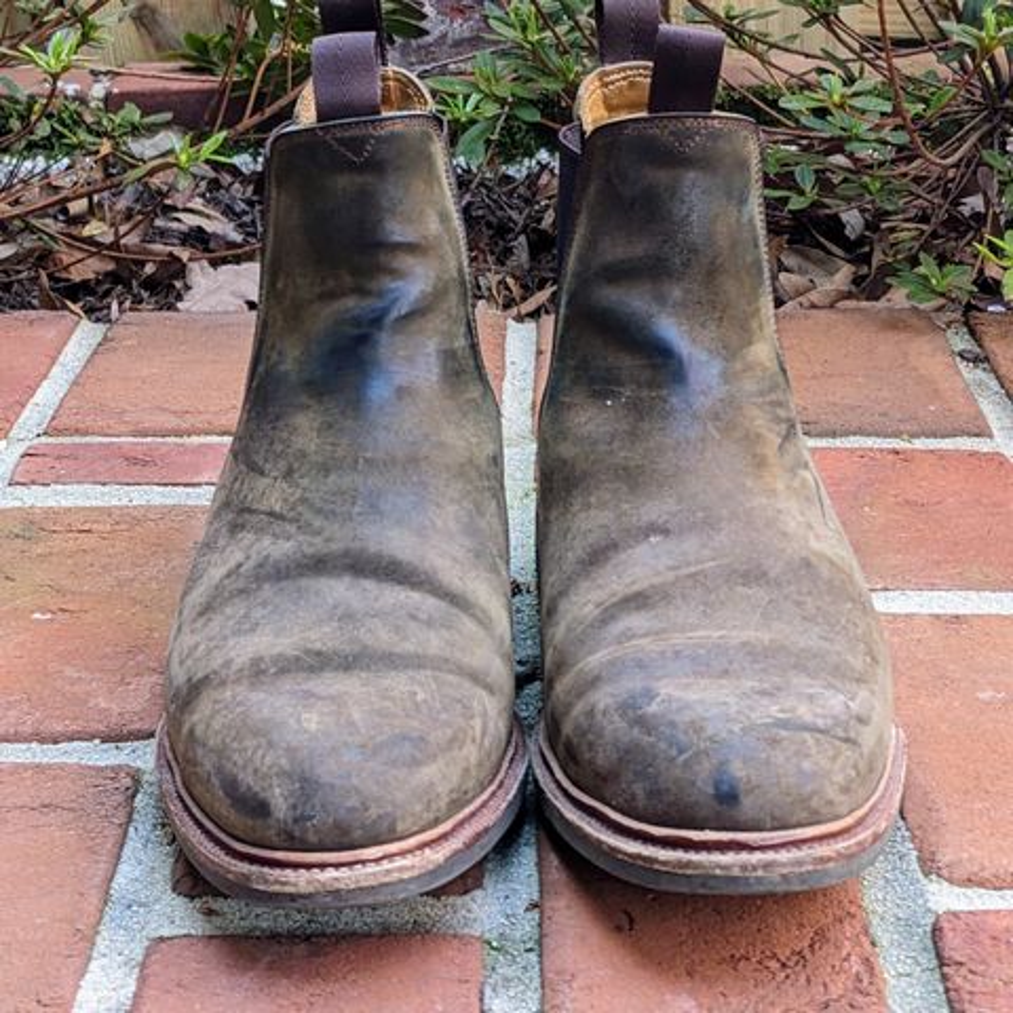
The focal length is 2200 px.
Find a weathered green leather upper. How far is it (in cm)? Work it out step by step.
Pixel: (351, 520)
Endpoints: (332, 849), (376, 121)
Size in pixels = sqrt((376 - 332)**2 + (849 - 121)**2) = 729 px
Physical size ~ 24.1 cm
Distance from the camera = focal length * physical size / size in pixels = 2200 * 24.1 / 729 = 72.7 cm
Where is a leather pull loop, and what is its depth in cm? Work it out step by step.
Pixel: (684, 68)
Endpoints: (674, 110), (697, 28)
Size in pixels = sqrt((697 - 674)**2 + (110 - 28)**2) = 85 px
Physical size ~ 2.8 cm
Distance from the camera = focal length * physical size / size in pixels = 2200 * 2.8 / 85 = 72.5 cm
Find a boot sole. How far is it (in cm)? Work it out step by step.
Pixel: (342, 868)
Endpoints: (186, 855), (499, 838)
Size in pixels = sqrt((499 - 186)**2 + (855 - 838)**2) = 313 px
Physical size ~ 9.1 cm
Distance from the camera = focal length * physical size / size in pixels = 2200 * 9.1 / 313 = 64.0 cm
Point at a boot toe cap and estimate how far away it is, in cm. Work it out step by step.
Pixel: (334, 758)
Endpoints: (178, 762), (503, 754)
Size in pixels = sqrt((503 - 178)**2 + (762 - 754)**2) = 325 px
Physical size ~ 9.6 cm
Distance from the camera = focal length * physical size / size in pixels = 2200 * 9.6 / 325 = 65.0 cm
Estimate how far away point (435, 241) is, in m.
0.76
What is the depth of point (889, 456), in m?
0.94
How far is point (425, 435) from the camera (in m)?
0.76
